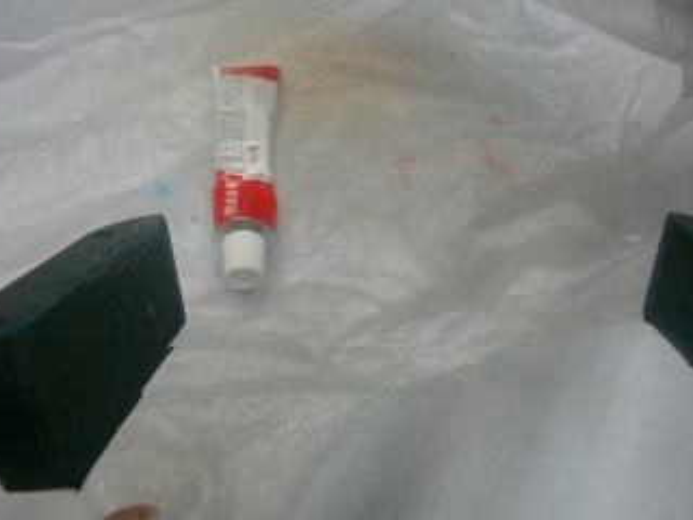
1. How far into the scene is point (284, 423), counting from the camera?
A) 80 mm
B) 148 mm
B) 148 mm
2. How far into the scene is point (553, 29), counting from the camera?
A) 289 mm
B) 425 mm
A) 289 mm
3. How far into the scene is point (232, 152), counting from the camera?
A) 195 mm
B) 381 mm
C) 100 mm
A) 195 mm
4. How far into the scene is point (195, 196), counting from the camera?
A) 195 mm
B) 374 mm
A) 195 mm
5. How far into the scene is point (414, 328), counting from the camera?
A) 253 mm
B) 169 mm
B) 169 mm
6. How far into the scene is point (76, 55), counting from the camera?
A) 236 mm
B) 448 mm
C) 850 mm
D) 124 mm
A) 236 mm
